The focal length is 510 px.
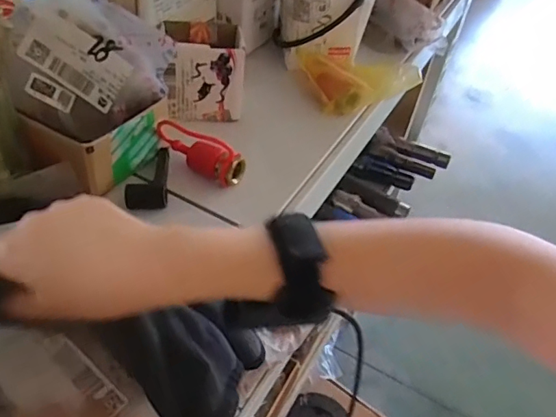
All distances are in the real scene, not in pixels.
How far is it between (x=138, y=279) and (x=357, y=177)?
2.561 feet

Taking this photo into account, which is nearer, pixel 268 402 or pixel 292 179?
pixel 292 179

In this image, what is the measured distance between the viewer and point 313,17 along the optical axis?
1.899 feet

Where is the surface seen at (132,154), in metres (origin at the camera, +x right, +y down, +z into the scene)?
(-0.132, -0.049, 0.465)

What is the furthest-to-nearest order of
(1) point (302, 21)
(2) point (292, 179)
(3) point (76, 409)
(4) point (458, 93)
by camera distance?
(4) point (458, 93)
(2) point (292, 179)
(1) point (302, 21)
(3) point (76, 409)

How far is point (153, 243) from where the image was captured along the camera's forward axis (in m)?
0.29

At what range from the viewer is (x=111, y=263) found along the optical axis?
0.29m

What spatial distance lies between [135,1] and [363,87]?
25.3 cm

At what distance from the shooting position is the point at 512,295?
277 millimetres

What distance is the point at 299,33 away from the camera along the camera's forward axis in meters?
0.60

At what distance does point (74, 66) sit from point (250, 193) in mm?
316

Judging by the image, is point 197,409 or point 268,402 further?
point 268,402

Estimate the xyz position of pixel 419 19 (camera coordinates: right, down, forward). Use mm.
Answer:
(182, -243, 659)

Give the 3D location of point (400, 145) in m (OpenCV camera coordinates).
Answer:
(0.260, -0.134, 1.084)

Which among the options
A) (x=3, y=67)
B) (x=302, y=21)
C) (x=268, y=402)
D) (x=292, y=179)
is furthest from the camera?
(x=268, y=402)

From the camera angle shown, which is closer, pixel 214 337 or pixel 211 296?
pixel 211 296

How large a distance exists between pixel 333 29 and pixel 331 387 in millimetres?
1079

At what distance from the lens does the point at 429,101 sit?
40.84 inches

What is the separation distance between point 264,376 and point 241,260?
0.48 meters

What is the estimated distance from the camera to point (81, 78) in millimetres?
446

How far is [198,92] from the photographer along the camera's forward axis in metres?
0.52

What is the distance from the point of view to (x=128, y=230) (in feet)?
0.95

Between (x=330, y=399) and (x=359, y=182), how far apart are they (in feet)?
2.23
